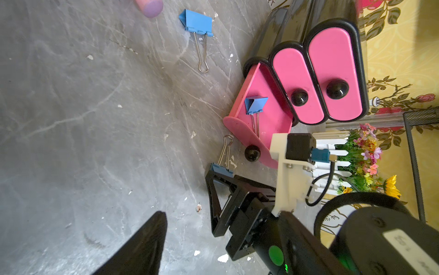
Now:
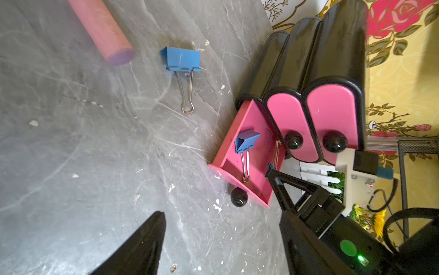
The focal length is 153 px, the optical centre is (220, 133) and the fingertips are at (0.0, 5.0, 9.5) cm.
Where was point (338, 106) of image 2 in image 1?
[337, 50]
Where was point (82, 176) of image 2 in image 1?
[124, 108]
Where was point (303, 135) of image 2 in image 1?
[307, 91]
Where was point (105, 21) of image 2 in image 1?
out of view
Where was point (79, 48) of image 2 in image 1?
[119, 4]
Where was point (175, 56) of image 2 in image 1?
[192, 18]
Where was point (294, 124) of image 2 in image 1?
[299, 80]
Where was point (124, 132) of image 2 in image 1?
[154, 78]
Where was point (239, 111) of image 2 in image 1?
[247, 77]
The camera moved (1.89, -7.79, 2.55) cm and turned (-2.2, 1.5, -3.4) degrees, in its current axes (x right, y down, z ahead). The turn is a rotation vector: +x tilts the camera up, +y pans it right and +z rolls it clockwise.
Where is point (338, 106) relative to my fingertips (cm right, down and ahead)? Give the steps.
In image 1: (337, 50)
Lens distortion: small, but non-square pixels can throw off triangulation
Depth by eye ≈ 19.4 cm
Right of the camera ≈ 15.0 cm
Down from the camera ≈ -3.2 cm
Offset = (right, down, depth) - fingertips = (15.0, -3.2, 19.4) - (0.0, 5.0, 9.5) = (15.0, -8.2, 9.9) cm
Would closing now pinch that exact spot? no
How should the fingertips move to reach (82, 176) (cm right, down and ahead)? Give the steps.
In image 1: (124, 108)
Lens distortion: small
With the camera's turn undone = (124, 108) rotated by (2.2, -1.5, 3.4) degrees = (119, 96)
Shift in y = 96 - 176 = -80 px
Pixels from centre = 96 - 133 = -37 px
Depth = (focal length × move down - pixels from centre × move ahead) / shift = (153 × (-7.79) - (-37) × 2.55) / (-80) = (-1191.87 - (-94.35)) / (-80) = -1097.52 / (-80) = 13.7 cm
Right of the camera ≈ -12.4 cm
Down from the camera ≈ 3.7 cm
Offset = (right, down, depth) - fingertips = (-12.4, 3.7, 13.7) - (0.0, 5.0, 9.5) = (-12.4, -1.3, 4.2) cm
Would closing now pinch that exact spot? no
